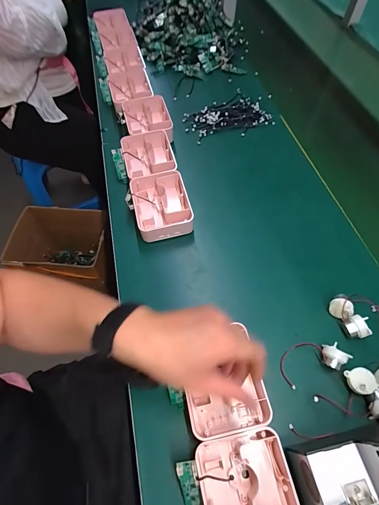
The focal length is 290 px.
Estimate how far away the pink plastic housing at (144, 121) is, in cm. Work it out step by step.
Edge pixels: (124, 118), (171, 118)
Physical size: about 10.7 cm
Size in the image = 171 - 124 = 47 px
Distance = focal length * physical size / size in the image = 290 * 10.7 / 47 = 66.0 cm
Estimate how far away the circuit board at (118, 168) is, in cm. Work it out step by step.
Edge pixels: (115, 149), (124, 183)
Physical size: about 7.5 cm
Size in the image = sqrt((124 - 115)^2 + (183 - 149)^2) = 35 px
Distance = focal length * physical size / size in the image = 290 * 7.5 / 35 = 62.1 cm
